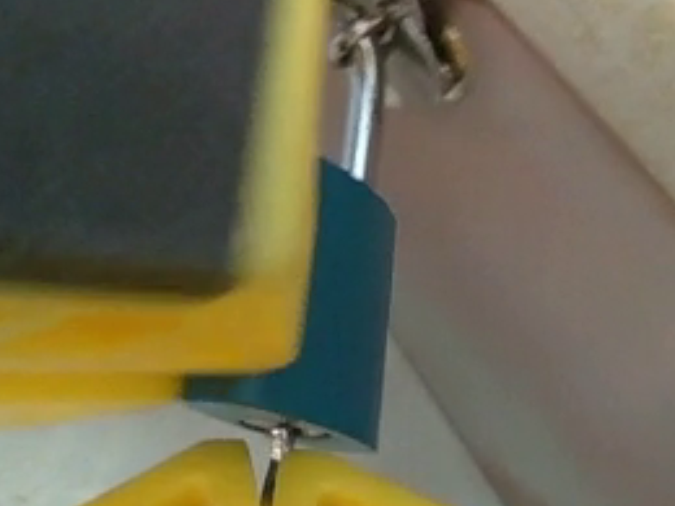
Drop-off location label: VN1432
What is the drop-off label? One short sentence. The drop-off label is VN1432.
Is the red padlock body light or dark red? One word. Blue
distance camera the padlock at column 343, row 315
Give it in centimetres. 8.9 centimeters.
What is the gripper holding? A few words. A small key
Determine whether the point at column 554, row 6 or the point at column 421, row 53 is closer to the camera. The point at column 554, row 6.
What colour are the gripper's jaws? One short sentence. The jaws are yellow.
